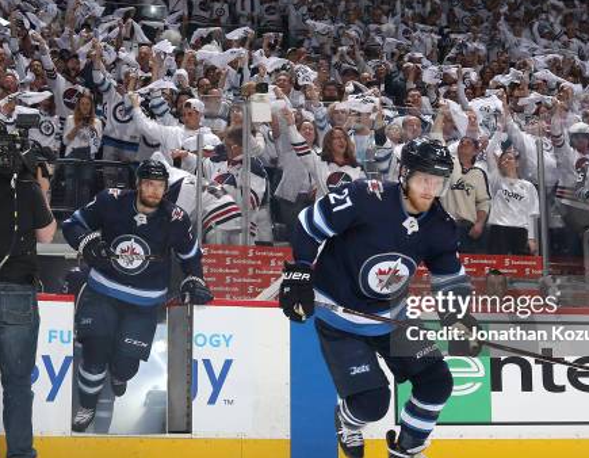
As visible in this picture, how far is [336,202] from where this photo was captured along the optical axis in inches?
438

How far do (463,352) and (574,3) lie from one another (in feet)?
97.2

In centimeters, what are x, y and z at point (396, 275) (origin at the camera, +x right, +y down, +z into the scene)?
(50, 23, 1130)

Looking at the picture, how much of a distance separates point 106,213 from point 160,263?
455 mm

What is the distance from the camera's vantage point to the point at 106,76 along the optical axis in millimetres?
22693

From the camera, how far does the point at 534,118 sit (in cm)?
1702

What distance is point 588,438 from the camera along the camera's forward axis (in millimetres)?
14278

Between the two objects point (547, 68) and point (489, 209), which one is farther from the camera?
point (547, 68)

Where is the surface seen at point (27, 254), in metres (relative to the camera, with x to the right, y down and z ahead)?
(-1.40, 0.13, 12.18)

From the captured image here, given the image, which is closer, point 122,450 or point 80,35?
point 122,450

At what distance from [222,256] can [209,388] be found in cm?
164

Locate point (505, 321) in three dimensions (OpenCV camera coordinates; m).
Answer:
(1.34, 0.59, 14.64)

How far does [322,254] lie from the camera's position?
38.1 feet

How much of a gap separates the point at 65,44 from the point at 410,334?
1529 centimetres

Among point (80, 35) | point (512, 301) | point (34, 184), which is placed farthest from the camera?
point (80, 35)

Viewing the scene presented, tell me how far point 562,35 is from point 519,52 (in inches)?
97.2

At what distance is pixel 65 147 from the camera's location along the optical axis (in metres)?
18.8

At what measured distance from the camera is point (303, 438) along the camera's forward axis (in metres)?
13.8

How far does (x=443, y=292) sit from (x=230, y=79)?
45.0 ft

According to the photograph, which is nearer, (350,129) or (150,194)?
(150,194)

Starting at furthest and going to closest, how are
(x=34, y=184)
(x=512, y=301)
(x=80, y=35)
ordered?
(x=80, y=35) > (x=512, y=301) > (x=34, y=184)

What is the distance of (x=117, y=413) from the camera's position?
13.6 meters

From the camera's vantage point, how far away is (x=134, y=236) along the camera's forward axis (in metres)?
14.1
